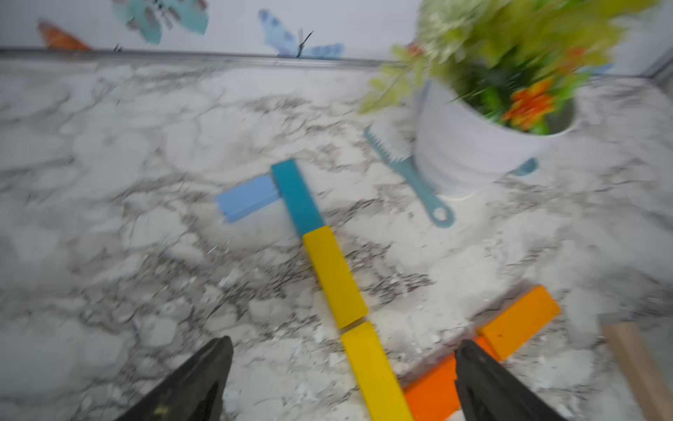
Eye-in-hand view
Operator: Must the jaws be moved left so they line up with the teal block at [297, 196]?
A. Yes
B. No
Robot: A
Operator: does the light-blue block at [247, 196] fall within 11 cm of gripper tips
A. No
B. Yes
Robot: A
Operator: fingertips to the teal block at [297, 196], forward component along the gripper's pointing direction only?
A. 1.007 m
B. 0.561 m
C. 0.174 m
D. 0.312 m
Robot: C
